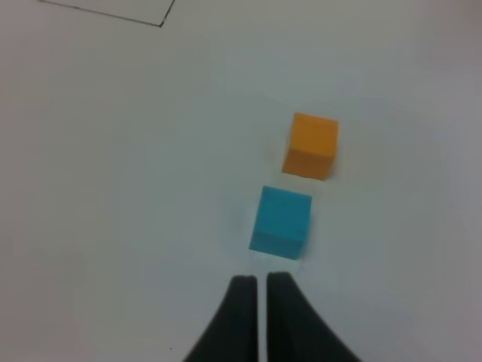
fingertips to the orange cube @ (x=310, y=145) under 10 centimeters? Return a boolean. False
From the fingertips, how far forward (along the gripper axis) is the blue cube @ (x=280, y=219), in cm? 21.2
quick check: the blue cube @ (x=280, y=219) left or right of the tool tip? right
